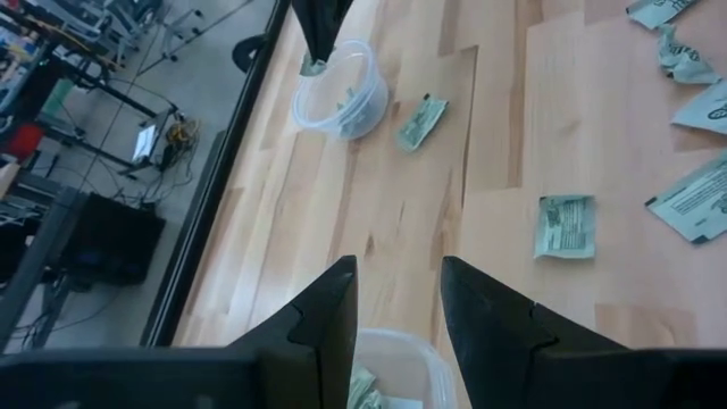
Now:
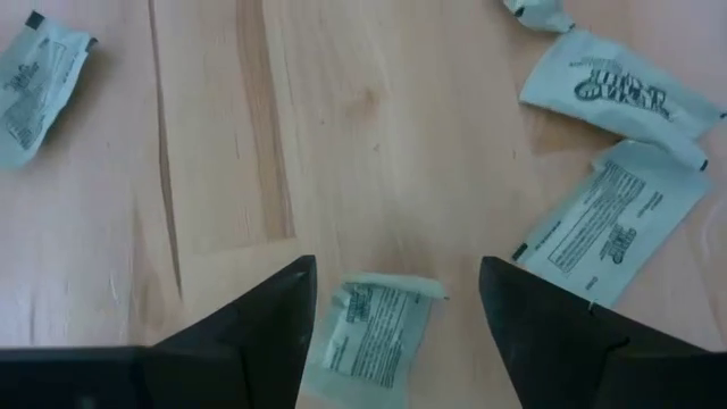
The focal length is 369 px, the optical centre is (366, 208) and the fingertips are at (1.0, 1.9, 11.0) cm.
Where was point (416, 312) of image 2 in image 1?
[586, 214]
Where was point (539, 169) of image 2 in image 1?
[677, 159]
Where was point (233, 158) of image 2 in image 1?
[498, 151]
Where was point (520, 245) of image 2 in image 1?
[652, 198]
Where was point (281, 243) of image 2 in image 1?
[513, 189]
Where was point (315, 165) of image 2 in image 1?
[538, 155]
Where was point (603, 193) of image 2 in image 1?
[722, 172]
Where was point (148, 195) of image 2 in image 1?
[457, 165]
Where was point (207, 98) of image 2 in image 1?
[491, 125]
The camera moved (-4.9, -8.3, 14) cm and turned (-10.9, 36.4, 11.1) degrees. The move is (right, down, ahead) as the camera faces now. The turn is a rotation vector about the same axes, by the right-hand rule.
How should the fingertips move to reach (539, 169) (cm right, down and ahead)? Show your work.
In image 1: (677, 159)
Lens distortion: small
Corrected for the turn = (677, 159) rotated by (10.9, -36.4, -11.1) degrees = (379, 76)
Shift in x = 379 - 539 = -160 px
Pixels from centre = 379 - 366 = 13 px
Depth = (focal length * move right - pixels from centre * move ahead) / shift = (369 * (-4.9) - 13 * 14) / (-160) = (-1808.1 - 182) / (-160) = -1990.1 / (-160) = 12.4 cm
Right of the camera = (x - centre x) * depth / focal length = (539 - 366) * 12.4 / 369 = 5.8 cm
Down from the camera = (y - centre y) * depth / focal length = (169 - 208) * 12.4 / 369 = -1.3 cm
Offset = (right, down, depth) - fingertips = (5.8, -1.3, 12.4) - (1.0, 1.9, 11.0) = (4.8, -3.2, 1.4) cm
Would closing now pinch that exact spot? no
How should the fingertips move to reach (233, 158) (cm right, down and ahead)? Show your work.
In image 1: (498, 151)
Lens distortion: small
Corrected for the turn = (498, 151) rotated by (10.9, -36.4, -11.1) degrees = (235, 73)
Shift in y = 73 - 158 = -85 px
Pixels from centre = 73 - 208 = -135 px
Depth = (focal length * move down - pixels from centre * move ahead) / shift = (369 * (-8.3) - (-135) * 14) / (-85) = (-3062.7 - (-1890)) / (-85) = -1172.7 / (-85) = 13.8 cm
Right of the camera = (x - centre x) * depth / focal length = (233 - 366) * 13.8 / 369 = -5.0 cm
Down from the camera = (y - centre y) * depth / focal length = (158 - 208) * 13.8 / 369 = -1.9 cm
Offset = (right, down, depth) - fingertips = (-5.0, -1.9, 13.8) - (1.0, 1.9, 11.0) = (-6.0, -3.8, 2.8) cm
Would closing now pinch that exact spot? no
